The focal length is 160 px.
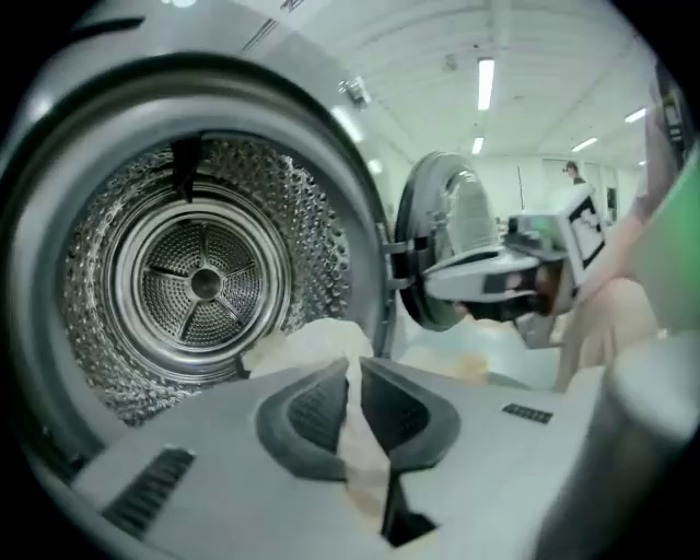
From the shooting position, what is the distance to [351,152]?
19.2cm

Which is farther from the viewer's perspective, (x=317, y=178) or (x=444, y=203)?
(x=444, y=203)

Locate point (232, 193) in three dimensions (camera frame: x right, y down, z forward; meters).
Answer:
(-0.365, -0.263, 0.409)

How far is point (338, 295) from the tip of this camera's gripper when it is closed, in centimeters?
36.1

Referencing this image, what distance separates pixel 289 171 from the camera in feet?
1.116

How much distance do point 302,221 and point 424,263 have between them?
366mm

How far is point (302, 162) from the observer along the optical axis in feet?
0.514

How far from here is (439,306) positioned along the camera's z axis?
1.128 feet

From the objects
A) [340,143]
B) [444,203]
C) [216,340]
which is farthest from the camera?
[216,340]

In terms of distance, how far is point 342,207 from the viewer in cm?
23.4

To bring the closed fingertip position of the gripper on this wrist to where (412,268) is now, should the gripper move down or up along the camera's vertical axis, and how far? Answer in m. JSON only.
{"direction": "up", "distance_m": 0.072}

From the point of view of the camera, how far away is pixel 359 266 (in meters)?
0.313

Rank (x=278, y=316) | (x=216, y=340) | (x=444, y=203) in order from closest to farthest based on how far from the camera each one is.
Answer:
(x=444, y=203), (x=216, y=340), (x=278, y=316)

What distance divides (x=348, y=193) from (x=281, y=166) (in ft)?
0.840

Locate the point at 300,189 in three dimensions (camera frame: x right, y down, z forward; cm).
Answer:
(-13.1, -22.8, 38.3)

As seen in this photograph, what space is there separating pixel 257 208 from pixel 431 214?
51.8 centimetres

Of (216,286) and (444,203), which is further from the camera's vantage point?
(216,286)

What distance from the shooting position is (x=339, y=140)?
0.173 m

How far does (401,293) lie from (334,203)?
8.42 inches

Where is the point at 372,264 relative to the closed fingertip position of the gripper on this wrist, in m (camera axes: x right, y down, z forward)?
(0.030, -0.079, 0.182)

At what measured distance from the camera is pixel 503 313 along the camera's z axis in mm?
150

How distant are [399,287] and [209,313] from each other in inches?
21.56

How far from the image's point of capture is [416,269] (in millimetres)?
288

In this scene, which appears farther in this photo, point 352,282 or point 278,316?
point 278,316

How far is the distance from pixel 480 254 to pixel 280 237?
0.581 metres

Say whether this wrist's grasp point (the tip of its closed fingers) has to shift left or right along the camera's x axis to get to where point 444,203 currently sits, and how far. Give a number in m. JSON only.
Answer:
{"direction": "right", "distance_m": 0.169}

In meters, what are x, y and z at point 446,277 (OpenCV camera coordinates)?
(0.086, -0.001, 0.137)
